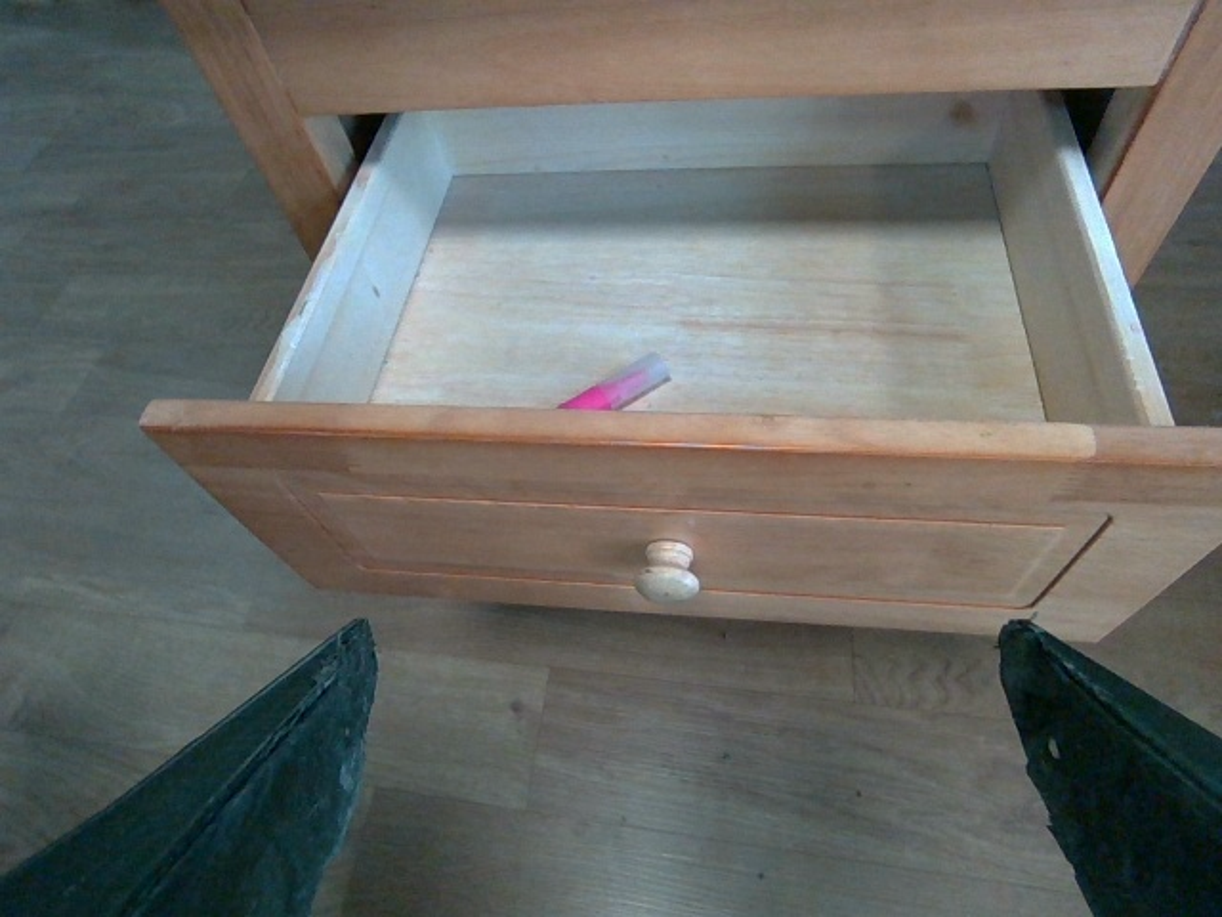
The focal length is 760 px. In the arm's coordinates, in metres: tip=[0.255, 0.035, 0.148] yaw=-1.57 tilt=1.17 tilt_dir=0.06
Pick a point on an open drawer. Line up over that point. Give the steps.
Open drawer: at (632, 434)
Spot straight below the gripper: below the picture
Gap right in the picture ≈ -0.014 m
Gap up in the picture ≈ 0.108 m
Picture right, in the arm's axes = (cos(yaw), sin(yaw)) = (cos(-1.57), sin(-1.57)) = (0.001, -1.000)
Picture up, in the arm's axes = (-sin(yaw), cos(yaw)) = (1.000, 0.001)
Move = gap right × picture right + gap up × picture up = -0.014 × (0.001, -1.000) + 0.108 × (1.000, 0.001) = (0.108, 0.014) m
Target = tip + move = (0.255, 0.035) + (0.108, 0.014) = (0.363, 0.049) m
Length of the move = √(0.108² + 0.014²) = 0.109 m
Lined up already (within 0.02 m)? 0.109 ≥ 0.02, so no
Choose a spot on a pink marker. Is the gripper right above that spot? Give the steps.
Pink marker: at (617, 386)
Spot straight below the gripper: below the picture
Gap right in the picture ≈ -0.032 m
Gap up in the picture ≈ 0.215 m
Picture right, in the arm's axes = (cos(yaw), sin(yaw)) = (cos(-1.57), sin(-1.57)) = (0.001, -1.000)
Picture up, in the arm's axes = (-sin(yaw), cos(yaw)) = (1.000, 0.001)
Move = gap right × picture right + gap up × picture up = -0.032 × (0.001, -1.000) + 0.215 × (1.000, 0.001) = (0.215, 0.032) m
Target = tip + move = (0.255, 0.035) + (0.215, 0.032) = (0.470, 0.067) m
Length of the move = √(0.215² + 0.032²) = 0.217 m
Lined up (within 0.02 m)? 0.217 ≥ 0.02, so no
